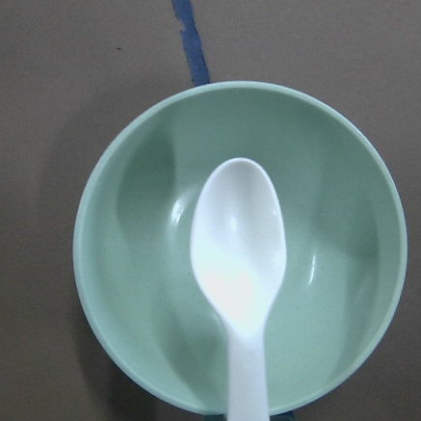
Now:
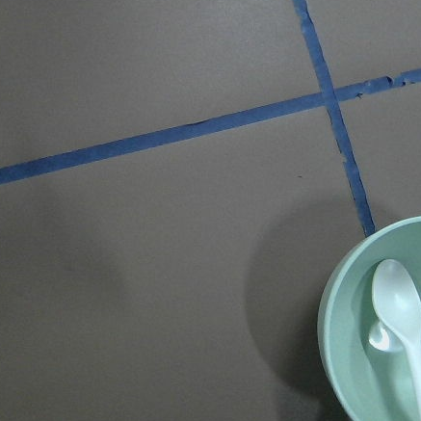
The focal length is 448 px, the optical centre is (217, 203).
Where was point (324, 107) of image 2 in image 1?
out of view
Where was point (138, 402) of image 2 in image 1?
out of view
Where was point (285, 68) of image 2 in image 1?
out of view
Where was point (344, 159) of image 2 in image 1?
[182, 27]
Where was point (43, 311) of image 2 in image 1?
out of view
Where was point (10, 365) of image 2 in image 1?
out of view
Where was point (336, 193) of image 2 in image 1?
[168, 71]
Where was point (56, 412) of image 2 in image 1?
out of view
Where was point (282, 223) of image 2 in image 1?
[92, 109]
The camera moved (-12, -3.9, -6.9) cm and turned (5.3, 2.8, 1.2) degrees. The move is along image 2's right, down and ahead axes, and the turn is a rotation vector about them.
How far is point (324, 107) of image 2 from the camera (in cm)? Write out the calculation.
In image 1: out of view, so can't triangulate
Estimated depth: about 31.2 cm
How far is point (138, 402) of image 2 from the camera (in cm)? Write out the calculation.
In image 1: out of view, so can't triangulate
Estimated depth: about 27.5 cm
